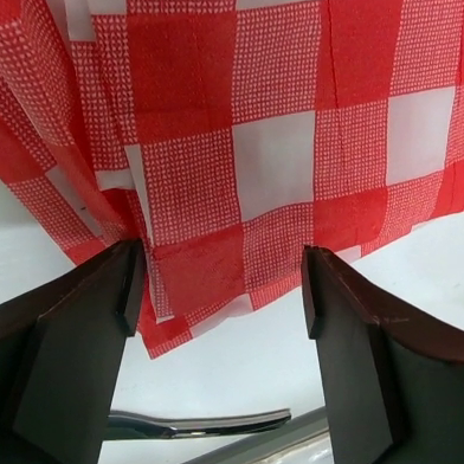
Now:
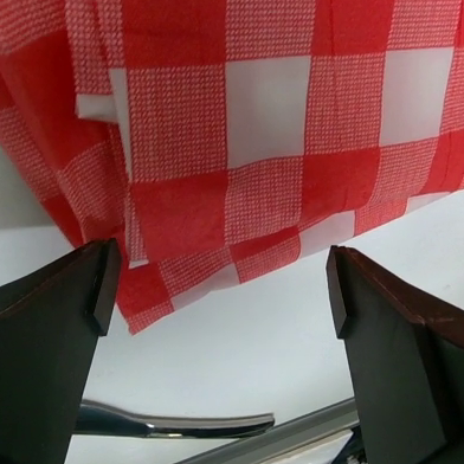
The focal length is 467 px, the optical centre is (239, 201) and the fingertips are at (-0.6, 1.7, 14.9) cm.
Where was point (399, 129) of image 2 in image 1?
[405, 167]
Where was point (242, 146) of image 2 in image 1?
[253, 199]
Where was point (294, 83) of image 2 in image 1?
[299, 137]
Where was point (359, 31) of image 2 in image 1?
[361, 83]
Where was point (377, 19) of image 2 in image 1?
[378, 70]
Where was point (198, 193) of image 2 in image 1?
[216, 248]
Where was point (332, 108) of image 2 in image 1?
[338, 155]
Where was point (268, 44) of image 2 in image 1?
[271, 104]
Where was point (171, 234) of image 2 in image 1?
[193, 290]
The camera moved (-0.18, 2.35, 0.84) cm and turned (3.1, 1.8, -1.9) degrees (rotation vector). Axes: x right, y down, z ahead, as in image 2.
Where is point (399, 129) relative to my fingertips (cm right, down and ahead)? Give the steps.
Same point in image 1: (405, 167)
Lens distortion: small
Without the rotation = (405, 167) rotated by (-3.1, -1.8, 1.9) degrees = (389, 198)
Parallax in y = 198 - 129 = 69 px
Pixels from centre = 198 - 201 = -3 px
Depth = (focal length * move down - pixels from centre * move ahead) / parallax = (467 * 2.35 - (-3) * 0.84) / 69 = (1097.45 - (-2.52)) / 69 = 1099.97 / 69 = 15.9 cm
Right of the camera = (x - centre x) * depth / focal length = (399 - 239) * 15.9 / 467 = 5.4 cm
Down from the camera = (y - centre y) * depth / focal length = (129 - 201) * 15.9 / 467 = -2.5 cm
From the fingertips = (right, down, depth) - fingertips = (5.4, -2.5, 15.9) - (-0.6, 1.7, 14.9) = (6.0, -4.2, 1.0) cm
Between the fingers? no
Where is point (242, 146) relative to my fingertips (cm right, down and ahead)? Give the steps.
Same point in image 1: (253, 199)
Lens distortion: small
Without the rotation = (253, 199) rotated by (-3.1, -1.8, 1.9) degrees = (238, 225)
Parallax in y = 225 - 146 = 79 px
Pixels from centre = 225 - 201 = 24 px
Depth = (focal length * move down - pixels from centre * move ahead) / parallax = (467 * 2.35 - 24 * 0.84) / 79 = (1097.45 - 20.16) / 79 = 1077.29 / 79 = 13.6 cm
Right of the camera = (x - centre x) * depth / focal length = (242 - 239) * 13.6 / 467 = 0.1 cm
Down from the camera = (y - centre y) * depth / focal length = (146 - 201) * 13.6 / 467 = -1.6 cm
From the fingertips = (right, down, depth) - fingertips = (0.1, -1.6, 13.6) - (-0.6, 1.7, 14.9) = (0.7, -3.3, -1.3) cm
Between the fingers? no
